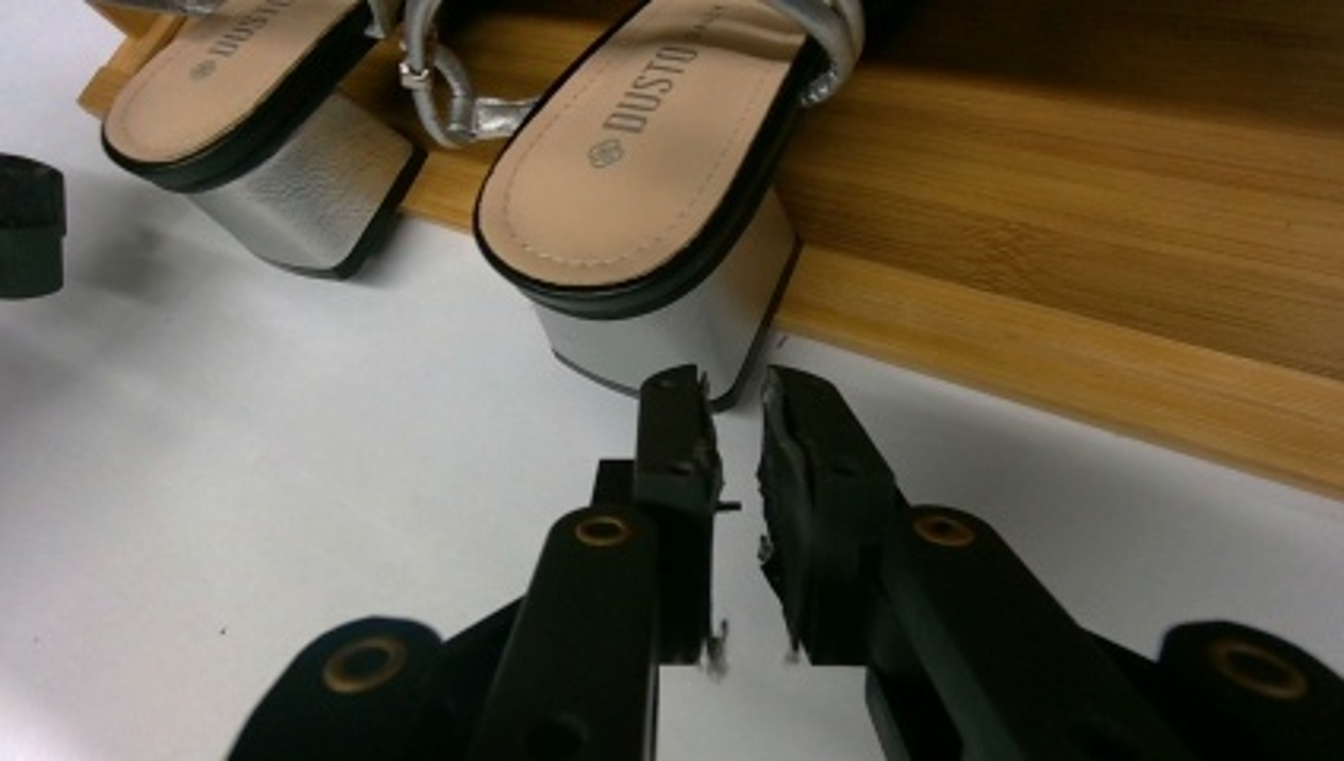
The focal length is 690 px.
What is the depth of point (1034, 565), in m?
0.144
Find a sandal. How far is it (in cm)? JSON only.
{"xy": [632, 223], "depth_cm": 12.8}
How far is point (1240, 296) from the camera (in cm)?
14.5
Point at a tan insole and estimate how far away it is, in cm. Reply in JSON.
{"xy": [610, 182], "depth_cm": 13.3}
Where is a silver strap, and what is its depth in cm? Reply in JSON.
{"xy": [464, 118], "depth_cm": 19.7}
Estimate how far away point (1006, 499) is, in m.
0.150
